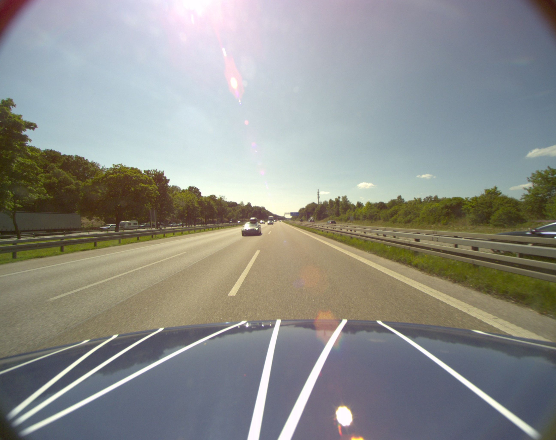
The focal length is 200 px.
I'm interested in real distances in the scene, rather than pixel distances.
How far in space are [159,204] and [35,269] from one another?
36.3 meters

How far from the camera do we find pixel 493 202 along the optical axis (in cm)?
3015

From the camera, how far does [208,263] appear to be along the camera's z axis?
7.93m

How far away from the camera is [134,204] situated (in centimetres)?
2712

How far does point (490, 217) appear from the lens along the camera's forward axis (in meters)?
29.4

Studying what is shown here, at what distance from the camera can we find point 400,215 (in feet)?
173

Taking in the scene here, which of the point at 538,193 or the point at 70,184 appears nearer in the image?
the point at 538,193

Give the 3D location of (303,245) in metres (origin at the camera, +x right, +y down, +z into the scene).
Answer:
(1.54, 1.46, 12.34)

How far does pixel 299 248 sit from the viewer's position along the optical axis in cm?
1124

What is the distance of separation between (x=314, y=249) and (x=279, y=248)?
1.94 meters

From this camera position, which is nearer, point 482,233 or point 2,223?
point 482,233

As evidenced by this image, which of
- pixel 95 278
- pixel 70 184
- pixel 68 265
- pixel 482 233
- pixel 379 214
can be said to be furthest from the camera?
pixel 379 214

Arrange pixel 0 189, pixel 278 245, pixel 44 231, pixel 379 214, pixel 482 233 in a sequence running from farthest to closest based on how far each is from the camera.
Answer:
pixel 379 214, pixel 44 231, pixel 482 233, pixel 0 189, pixel 278 245

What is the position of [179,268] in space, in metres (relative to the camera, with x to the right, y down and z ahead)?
(-3.62, 1.67, 7.11)

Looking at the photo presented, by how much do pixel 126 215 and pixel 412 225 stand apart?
54788mm

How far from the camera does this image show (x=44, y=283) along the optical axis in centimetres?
572

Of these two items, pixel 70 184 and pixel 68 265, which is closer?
pixel 68 265

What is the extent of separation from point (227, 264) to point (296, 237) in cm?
1059

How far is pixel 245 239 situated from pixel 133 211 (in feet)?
66.8

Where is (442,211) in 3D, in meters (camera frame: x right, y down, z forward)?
(33.03, -2.11, 39.43)

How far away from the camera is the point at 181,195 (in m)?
46.9

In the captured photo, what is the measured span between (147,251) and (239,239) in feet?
24.1

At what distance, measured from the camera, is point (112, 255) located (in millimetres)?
10680
